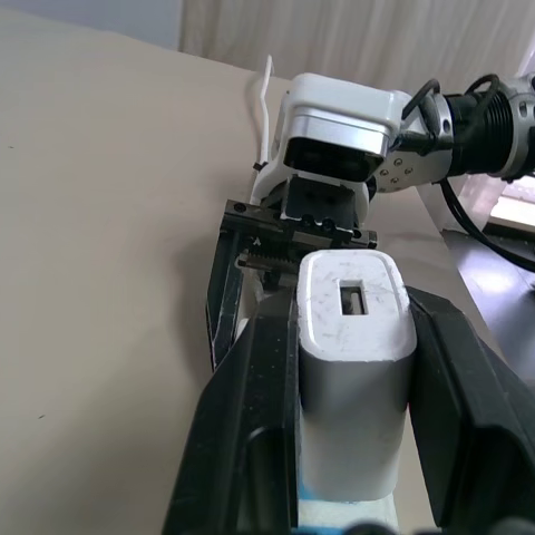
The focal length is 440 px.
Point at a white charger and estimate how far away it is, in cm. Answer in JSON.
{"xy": [351, 380], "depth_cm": 8.0}
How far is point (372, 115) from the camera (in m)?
0.171
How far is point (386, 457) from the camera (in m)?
0.093
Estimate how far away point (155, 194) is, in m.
0.303
